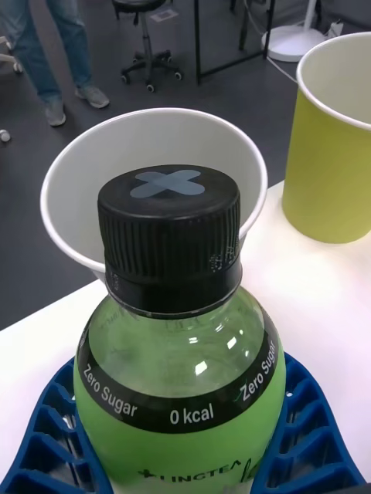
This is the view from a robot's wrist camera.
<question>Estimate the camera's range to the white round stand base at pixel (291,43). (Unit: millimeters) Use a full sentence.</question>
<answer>The estimated depth of the white round stand base at pixel (291,43) from the camera is 2194 mm.</answer>
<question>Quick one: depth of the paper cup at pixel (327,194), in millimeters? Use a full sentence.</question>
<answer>Looking through the camera, the paper cup at pixel (327,194) is about 402 mm away.</answer>
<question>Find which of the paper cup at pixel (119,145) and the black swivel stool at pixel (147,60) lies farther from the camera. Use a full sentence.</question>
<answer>Checking the paper cup at pixel (119,145) against the black swivel stool at pixel (147,60), the farther from the camera turns out to be the black swivel stool.</answer>
